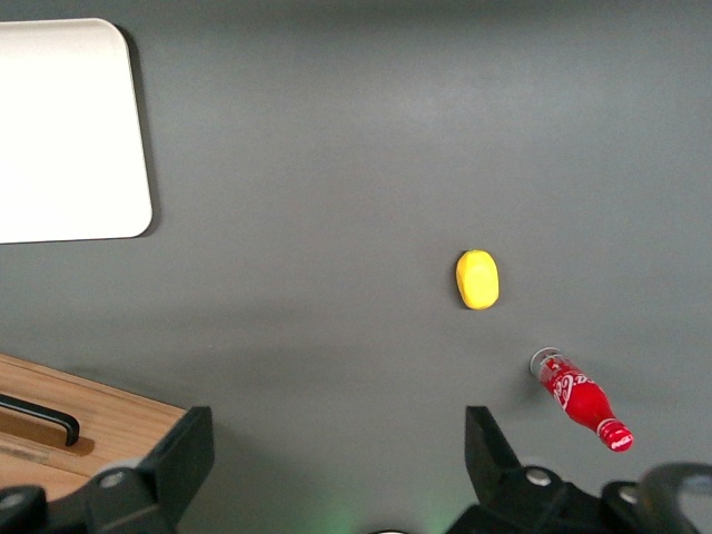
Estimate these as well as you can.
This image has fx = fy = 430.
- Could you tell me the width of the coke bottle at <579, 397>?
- 49 mm.
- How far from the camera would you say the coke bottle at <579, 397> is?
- 490 mm.
